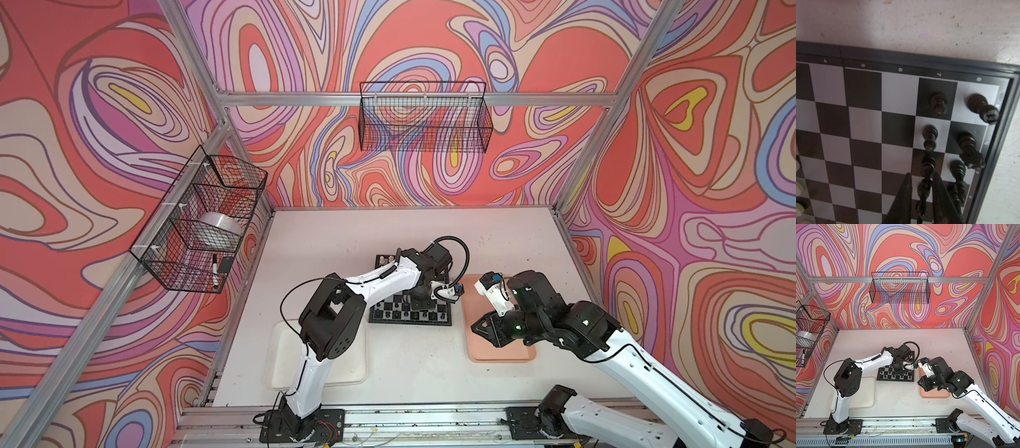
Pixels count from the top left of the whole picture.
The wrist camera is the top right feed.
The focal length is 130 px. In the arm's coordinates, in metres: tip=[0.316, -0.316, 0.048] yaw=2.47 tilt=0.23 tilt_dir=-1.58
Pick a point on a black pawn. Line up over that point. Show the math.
Black pawn: pixel (925, 187)
Spot straight below the gripper: (921, 168)
Error right in the picture ≈ 0.004 m
Error up in the picture ≈ -0.013 m
Picture right, in the arm's axes = (cos(yaw), sin(yaw)) = (cos(2.47), sin(2.47)) = (-0.783, 0.622)
Picture up, in the arm's axes = (-sin(yaw), cos(yaw)) = (-0.622, -0.783)
Move = error right * picture right + error up * picture up = 0.004 * (-0.783, 0.622) + (-0.013) * (-0.622, -0.783) = (0.005, 0.013) m
Goal = tip + move = (0.316, -0.316) + (0.005, 0.013) = (0.321, -0.303) m
Distance to move = sqrt(0.005^2 + 0.013^2) = 0.014 m
Lined up before the move (within 0.02 m)? 0.014 < 0.02, so yes
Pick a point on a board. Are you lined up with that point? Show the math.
Board: pixel (864, 120)
Spot straight below the gripper: (921, 168)
Error right in the picture ≈ -0.047 m
Error up in the picture ≈ 0.040 m
Picture right, in the arm's axes = (cos(yaw), sin(yaw)) = (cos(2.47), sin(2.47)) = (-0.783, 0.622)
Picture up, in the arm's axes = (-sin(yaw), cos(yaw)) = (-0.622, -0.783)
Move = error right * picture right + error up * picture up = -0.047 * (-0.783, 0.622) + 0.040 * (-0.622, -0.783) = (0.012, -0.061) m
Goal = tip + move = (0.316, -0.316) + (0.012, -0.061) = (0.328, -0.377) m
Distance to move = sqrt(0.012^2 + (-0.061)^2) = 0.062 m
Lined up (within 0.02 m)? 0.062 >= 0.02, so no
